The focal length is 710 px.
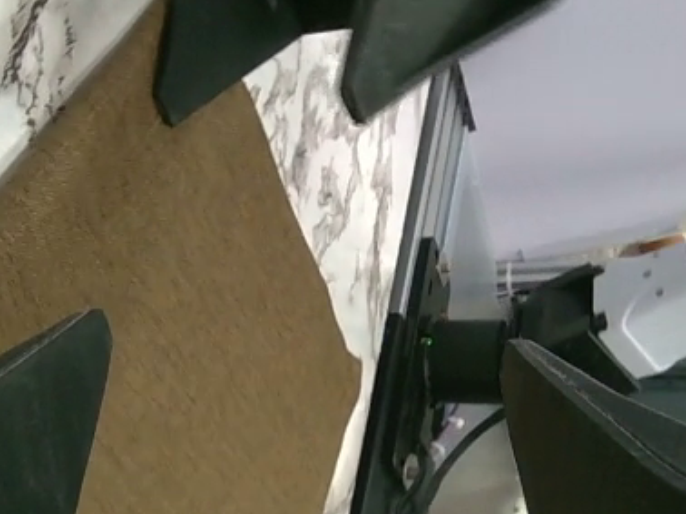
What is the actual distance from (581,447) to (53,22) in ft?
0.600

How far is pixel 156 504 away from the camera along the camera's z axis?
0.236m

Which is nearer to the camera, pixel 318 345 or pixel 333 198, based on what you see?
pixel 318 345

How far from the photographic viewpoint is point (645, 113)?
70.4 cm

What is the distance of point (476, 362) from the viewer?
0.493m

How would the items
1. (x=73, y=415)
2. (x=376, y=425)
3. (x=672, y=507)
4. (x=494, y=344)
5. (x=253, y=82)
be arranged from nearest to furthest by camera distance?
(x=672, y=507), (x=73, y=415), (x=253, y=82), (x=376, y=425), (x=494, y=344)

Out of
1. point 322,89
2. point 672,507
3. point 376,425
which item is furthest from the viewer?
point 376,425

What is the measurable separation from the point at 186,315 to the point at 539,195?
0.619 meters

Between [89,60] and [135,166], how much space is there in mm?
36

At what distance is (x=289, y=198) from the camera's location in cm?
34.8

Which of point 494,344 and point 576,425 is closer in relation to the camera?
point 576,425

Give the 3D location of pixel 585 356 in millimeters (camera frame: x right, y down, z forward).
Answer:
(153, 63, 450)

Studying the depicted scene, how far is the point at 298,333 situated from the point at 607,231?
595 mm

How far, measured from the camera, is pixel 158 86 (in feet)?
0.798

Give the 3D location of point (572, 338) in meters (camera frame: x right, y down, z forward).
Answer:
(0.144, 0.051, 0.448)

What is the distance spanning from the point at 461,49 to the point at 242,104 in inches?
4.88

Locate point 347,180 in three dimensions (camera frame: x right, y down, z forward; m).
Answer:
(0.002, -0.045, 0.423)

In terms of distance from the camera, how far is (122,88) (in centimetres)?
22.8

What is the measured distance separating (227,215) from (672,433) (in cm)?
21.9

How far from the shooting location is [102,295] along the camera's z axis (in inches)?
8.51

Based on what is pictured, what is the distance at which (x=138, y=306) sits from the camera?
0.762 feet

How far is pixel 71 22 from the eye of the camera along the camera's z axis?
0.212 m

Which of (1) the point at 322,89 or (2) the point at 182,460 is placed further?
(1) the point at 322,89
